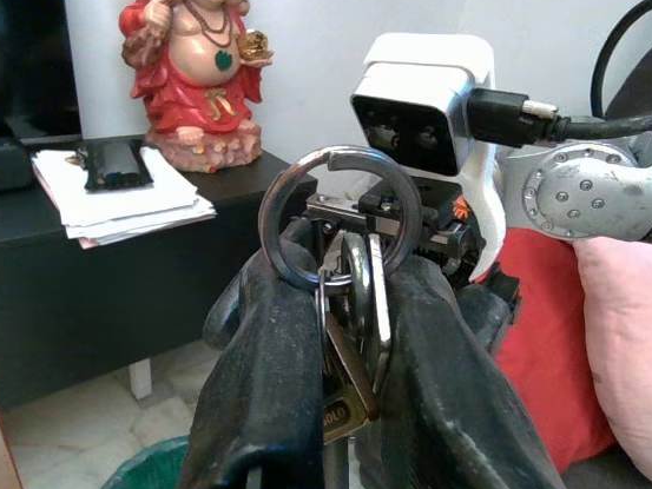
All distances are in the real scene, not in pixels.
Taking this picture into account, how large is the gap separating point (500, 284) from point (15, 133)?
3.071 ft

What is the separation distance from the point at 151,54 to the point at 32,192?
32.2 centimetres

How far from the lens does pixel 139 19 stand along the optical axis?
0.827 m

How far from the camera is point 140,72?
867mm

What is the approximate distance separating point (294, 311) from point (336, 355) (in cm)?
1.4

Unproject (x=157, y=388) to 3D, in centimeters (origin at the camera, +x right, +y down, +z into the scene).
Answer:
(-41.6, 35.4, 115.1)

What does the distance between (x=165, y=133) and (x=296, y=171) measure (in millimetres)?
928

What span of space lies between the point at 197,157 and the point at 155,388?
1.942 ft

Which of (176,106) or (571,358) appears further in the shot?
(176,106)

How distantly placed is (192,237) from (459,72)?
0.728m

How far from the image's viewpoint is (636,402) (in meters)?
0.595

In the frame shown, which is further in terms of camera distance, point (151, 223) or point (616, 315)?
point (151, 223)

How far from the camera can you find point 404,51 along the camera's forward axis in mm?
163

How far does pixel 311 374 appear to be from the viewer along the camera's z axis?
0.064 m

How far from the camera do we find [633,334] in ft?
1.971

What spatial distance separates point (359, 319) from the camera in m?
0.083

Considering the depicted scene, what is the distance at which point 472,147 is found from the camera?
174mm

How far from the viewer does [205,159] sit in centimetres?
94.4

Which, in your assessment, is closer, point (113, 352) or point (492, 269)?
point (492, 269)

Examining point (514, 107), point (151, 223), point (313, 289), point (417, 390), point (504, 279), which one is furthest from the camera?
point (151, 223)

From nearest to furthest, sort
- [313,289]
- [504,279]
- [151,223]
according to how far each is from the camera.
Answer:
1. [313,289]
2. [504,279]
3. [151,223]

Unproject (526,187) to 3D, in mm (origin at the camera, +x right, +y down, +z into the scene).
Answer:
(105, -30, 253)

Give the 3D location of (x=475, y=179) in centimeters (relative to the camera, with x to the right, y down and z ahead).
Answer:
(5.8, -2.5, 18.7)
